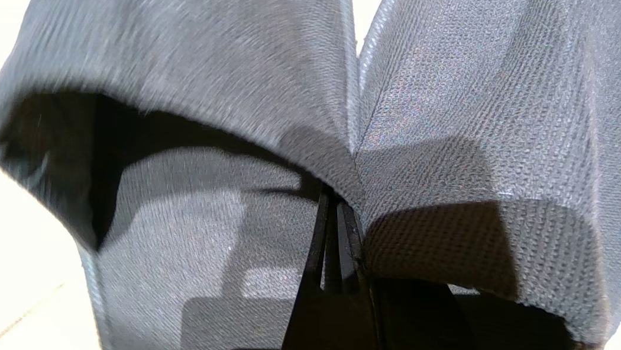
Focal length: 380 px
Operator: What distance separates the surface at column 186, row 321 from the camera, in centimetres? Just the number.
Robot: 12.7
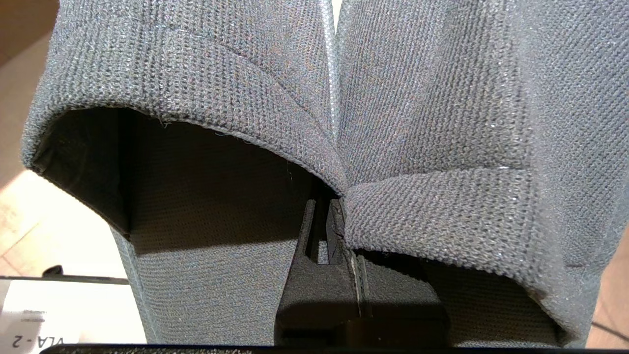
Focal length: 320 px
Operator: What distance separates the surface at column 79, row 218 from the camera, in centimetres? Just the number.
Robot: 68.1
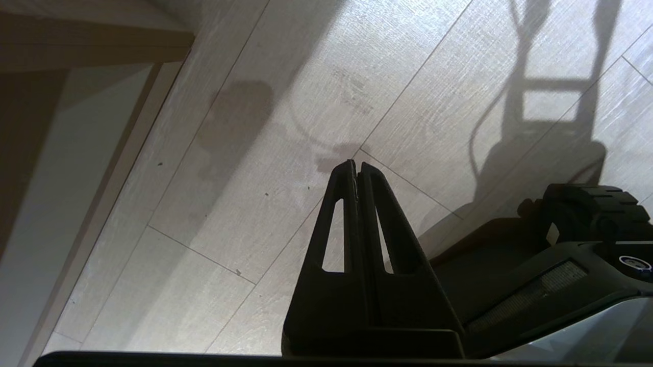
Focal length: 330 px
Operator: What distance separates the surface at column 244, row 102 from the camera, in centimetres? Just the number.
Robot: 43.8
